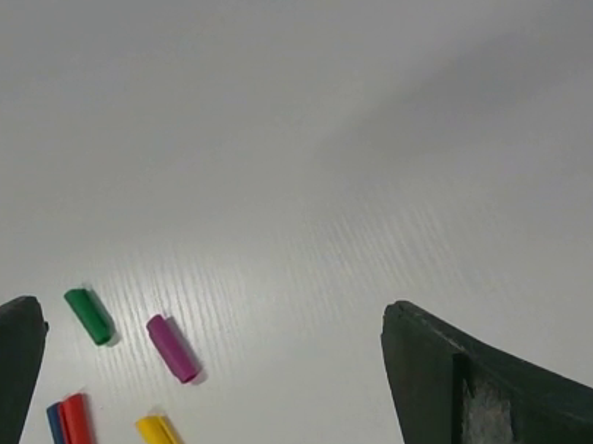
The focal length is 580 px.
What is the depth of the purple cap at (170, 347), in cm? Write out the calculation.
Real span ≈ 4.2 cm
Edge pixels: (152, 317), (190, 379)
Span in the image = √((190 − 152)² + (379 − 317)²) = 73 px
Distance from the camera = focal length × real span / span in the image = 580 × 4.2 / 73 = 33.4 cm
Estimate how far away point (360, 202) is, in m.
0.304
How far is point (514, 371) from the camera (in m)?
0.092
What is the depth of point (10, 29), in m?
0.453
